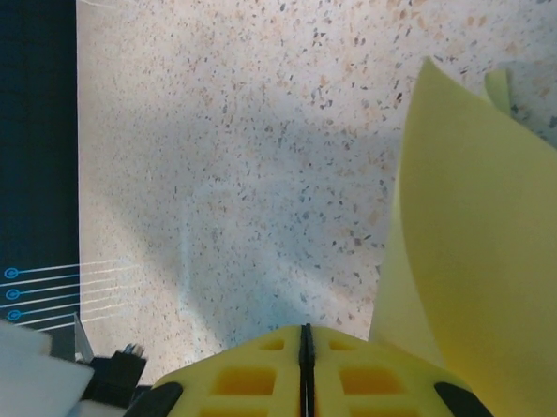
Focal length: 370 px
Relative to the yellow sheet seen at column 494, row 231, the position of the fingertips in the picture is lower.
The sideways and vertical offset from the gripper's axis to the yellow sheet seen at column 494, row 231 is 43mm to the right and 30mm up.
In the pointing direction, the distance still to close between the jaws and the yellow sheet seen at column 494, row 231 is 6mm.
